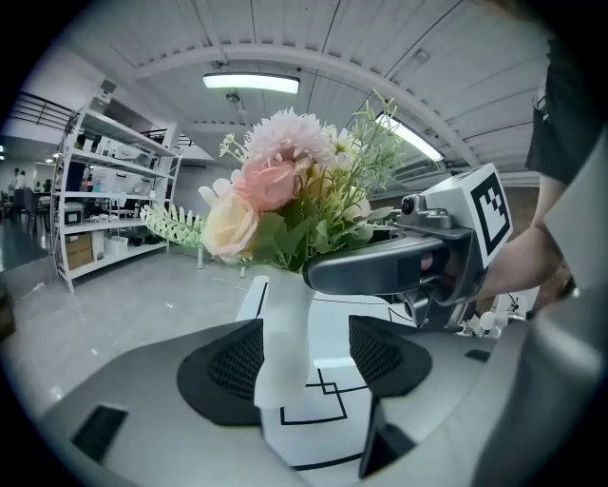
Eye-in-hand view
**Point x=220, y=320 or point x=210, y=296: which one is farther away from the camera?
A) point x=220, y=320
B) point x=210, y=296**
B

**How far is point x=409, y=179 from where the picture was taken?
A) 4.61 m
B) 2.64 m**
B

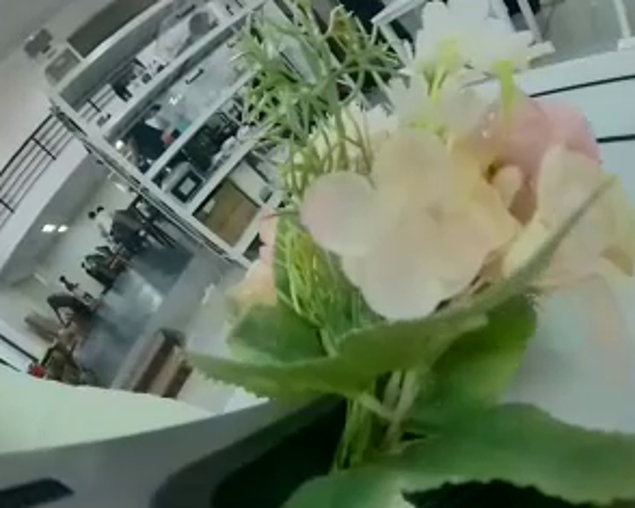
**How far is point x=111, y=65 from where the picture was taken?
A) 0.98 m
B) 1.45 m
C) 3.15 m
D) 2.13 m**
D

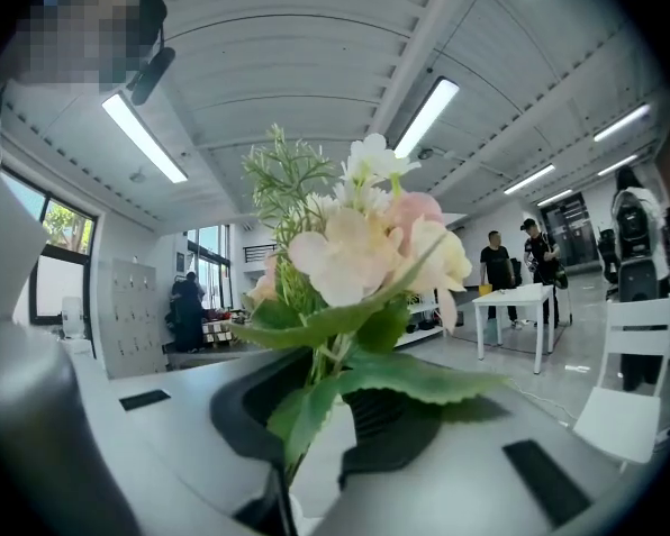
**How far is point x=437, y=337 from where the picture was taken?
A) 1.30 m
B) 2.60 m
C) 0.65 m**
B

